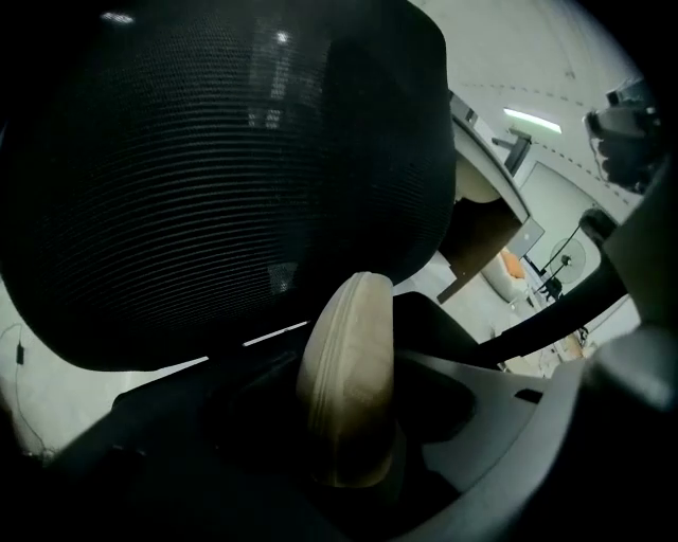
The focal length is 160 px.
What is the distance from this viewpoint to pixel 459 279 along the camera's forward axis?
877 mm

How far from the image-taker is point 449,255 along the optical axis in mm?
937

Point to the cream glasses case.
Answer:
[344,364]

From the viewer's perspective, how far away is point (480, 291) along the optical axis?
132.1 centimetres
